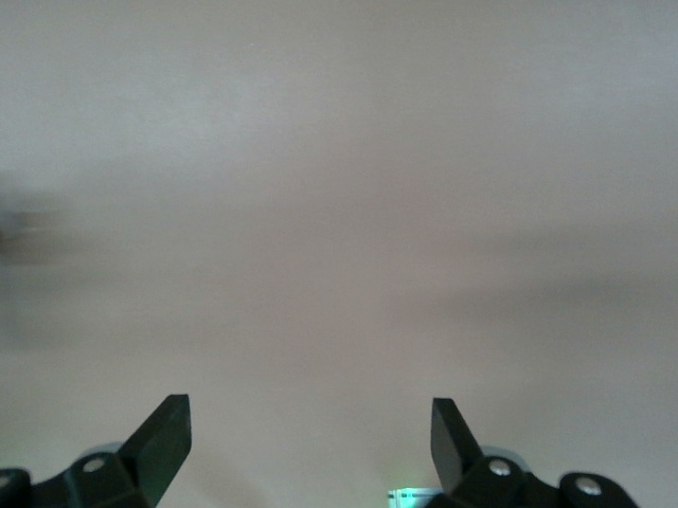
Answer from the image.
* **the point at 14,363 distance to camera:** 25.6 inches.
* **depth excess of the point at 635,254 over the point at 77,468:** 17.1 inches.
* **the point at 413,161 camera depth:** 21.0 inches.
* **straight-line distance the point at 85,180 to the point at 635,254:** 29.8 inches.
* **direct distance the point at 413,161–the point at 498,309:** 9.3 inches.
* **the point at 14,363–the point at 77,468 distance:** 28.5 inches.
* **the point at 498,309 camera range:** 22.5 inches.
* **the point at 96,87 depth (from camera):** 21.1 inches.
